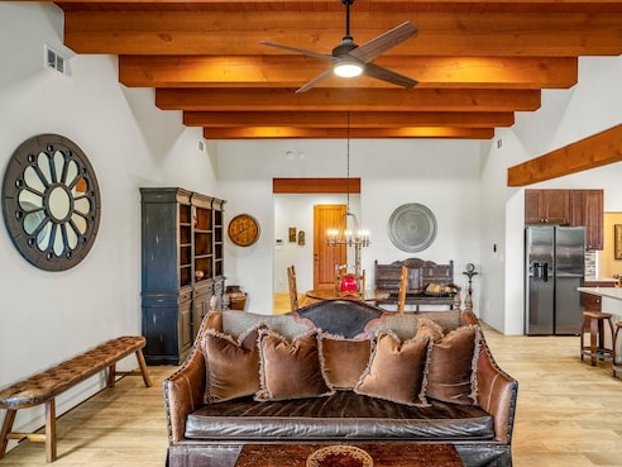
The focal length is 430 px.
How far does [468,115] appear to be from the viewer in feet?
19.3

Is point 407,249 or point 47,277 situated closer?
point 47,277

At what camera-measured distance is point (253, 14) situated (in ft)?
11.4

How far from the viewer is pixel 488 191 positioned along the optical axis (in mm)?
6930

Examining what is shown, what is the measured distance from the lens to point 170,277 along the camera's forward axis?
5022mm

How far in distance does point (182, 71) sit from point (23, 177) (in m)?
1.82

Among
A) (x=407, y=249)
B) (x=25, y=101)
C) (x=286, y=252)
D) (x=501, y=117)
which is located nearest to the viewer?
(x=25, y=101)

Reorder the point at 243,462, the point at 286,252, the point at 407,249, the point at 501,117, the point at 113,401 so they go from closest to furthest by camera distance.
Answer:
the point at 243,462 → the point at 113,401 → the point at 501,117 → the point at 407,249 → the point at 286,252

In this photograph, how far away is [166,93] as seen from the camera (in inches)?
213

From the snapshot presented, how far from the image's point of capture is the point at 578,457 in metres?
2.74

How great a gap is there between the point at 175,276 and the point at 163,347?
0.82 meters

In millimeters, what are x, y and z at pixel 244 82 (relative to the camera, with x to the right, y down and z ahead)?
(-637, -1472, 4334)

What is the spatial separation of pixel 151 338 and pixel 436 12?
173 inches

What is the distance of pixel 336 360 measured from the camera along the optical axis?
2955 millimetres

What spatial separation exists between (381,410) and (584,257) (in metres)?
4.96

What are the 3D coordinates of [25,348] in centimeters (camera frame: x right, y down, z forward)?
(-205, 83, 333)

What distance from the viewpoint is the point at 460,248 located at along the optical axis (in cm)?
740

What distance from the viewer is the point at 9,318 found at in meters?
3.19

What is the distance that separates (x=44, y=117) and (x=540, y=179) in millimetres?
5163

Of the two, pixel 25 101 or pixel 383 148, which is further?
pixel 383 148

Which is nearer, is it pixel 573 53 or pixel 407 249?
pixel 573 53

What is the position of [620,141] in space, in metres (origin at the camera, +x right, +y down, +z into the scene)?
(2.76, -0.83, 3.67)

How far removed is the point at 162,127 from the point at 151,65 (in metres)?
1.27
